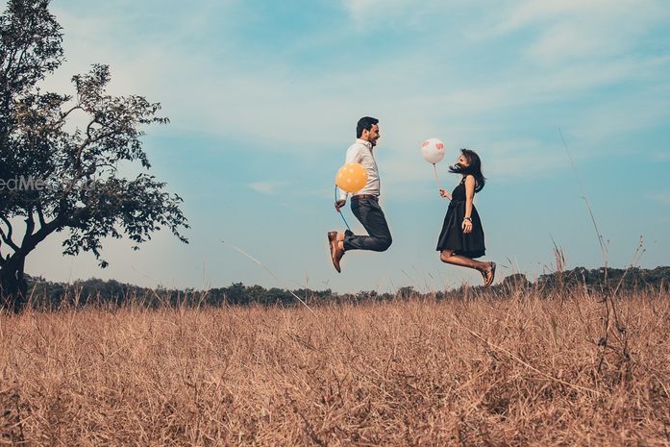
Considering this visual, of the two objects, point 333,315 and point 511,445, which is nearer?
point 511,445

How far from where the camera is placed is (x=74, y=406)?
16.2 ft

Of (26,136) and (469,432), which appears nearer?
(469,432)

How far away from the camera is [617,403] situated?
12.7 ft

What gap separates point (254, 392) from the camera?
4.71 meters

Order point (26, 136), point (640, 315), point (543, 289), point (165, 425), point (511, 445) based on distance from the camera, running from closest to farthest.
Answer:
1. point (511, 445)
2. point (165, 425)
3. point (640, 315)
4. point (543, 289)
5. point (26, 136)

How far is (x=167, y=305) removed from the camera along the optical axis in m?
9.35

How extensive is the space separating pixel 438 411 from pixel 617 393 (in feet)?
3.97

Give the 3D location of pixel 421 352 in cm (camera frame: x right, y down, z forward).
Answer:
(72, 106, 516)

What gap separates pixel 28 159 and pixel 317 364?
22369 millimetres

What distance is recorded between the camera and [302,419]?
4.03 metres

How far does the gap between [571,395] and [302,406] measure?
1843mm

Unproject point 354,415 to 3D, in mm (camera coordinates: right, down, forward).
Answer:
(133, 1265, 4163)

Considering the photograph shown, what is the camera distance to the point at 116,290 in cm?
1184

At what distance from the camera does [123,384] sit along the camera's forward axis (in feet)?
17.3

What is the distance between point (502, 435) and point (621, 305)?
2.93 meters

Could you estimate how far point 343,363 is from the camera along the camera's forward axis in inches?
196

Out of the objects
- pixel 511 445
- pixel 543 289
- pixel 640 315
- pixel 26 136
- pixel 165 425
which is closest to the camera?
pixel 511 445

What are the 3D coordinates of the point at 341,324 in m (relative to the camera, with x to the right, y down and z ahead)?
(0.09, 1.14, 7.11)

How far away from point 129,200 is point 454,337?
22.2m

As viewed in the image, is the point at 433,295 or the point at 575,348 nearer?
the point at 575,348

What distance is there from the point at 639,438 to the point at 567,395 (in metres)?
0.73

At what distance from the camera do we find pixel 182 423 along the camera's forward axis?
14.7 feet
